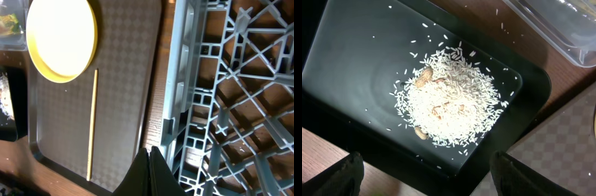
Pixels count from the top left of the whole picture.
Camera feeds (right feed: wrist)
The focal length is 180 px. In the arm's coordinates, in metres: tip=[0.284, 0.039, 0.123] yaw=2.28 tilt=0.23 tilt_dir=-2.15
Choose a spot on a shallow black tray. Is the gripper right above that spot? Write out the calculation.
Shallow black tray: pixel (343, 49)
Where the gripper would land: (431, 102)
Gap right in the image ≈ -0.110 m
Gap up in the image ≈ 0.063 m
Image right, in the arm's axes = (cos(yaw), sin(yaw)) = (cos(2.28), sin(2.28)) = (-0.651, 0.759)
Image up, in the arm's axes = (-sin(yaw), cos(yaw)) = (-0.759, -0.651)
Move = gap right × image right + gap up × image up = -0.110 × (-0.651, 0.759) + 0.063 × (-0.759, -0.651) = (0.024, -0.125) m
Goal = tip + move = (0.284, 0.039) + (0.024, -0.125) = (0.308, -0.086) m
Length of the move = √(0.024² + (-0.125)²) = 0.127 m
Lined up (within 0.02 m)? 0.127 ≥ 0.02, so no
